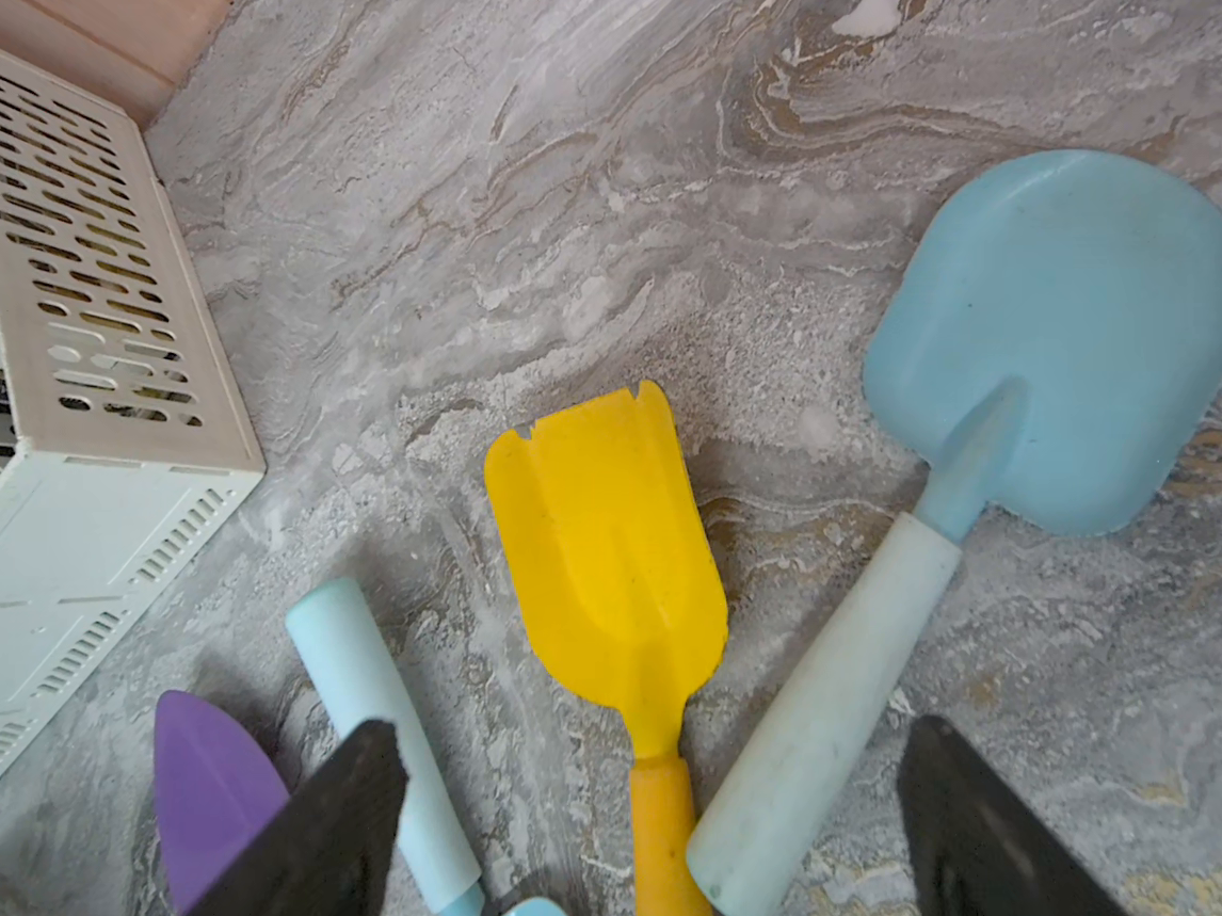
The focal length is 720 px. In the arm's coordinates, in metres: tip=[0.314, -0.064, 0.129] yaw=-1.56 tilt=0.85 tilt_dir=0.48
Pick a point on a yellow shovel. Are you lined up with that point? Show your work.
Yellow shovel: pixel (608, 556)
Spot straight below the gripper: (846, 670)
Offset right in the picture ≈ -0.079 m
Offset up in the picture ≈ 0.027 m
Picture right, in the arm's axes = (cos(yaw), sin(yaw)) = (cos(-1.56), sin(-1.56)) = (0.011, -1.000)
Picture up, in the arm's axes = (-sin(yaw), cos(yaw)) = (1.000, 0.011)
Move = offset right × picture right + offset up × picture up = -0.079 × (0.011, -1.000) + 0.027 × (1.000, 0.011) = (0.026, 0.079) m
Target = tip + move = (0.314, -0.064) + (0.026, 0.079) = (0.340, 0.015) m
Distance to move = √(0.026² + 0.079²) = 0.083 m
Lined up (within 0.02 m)? 0.083 ≥ 0.02, so no
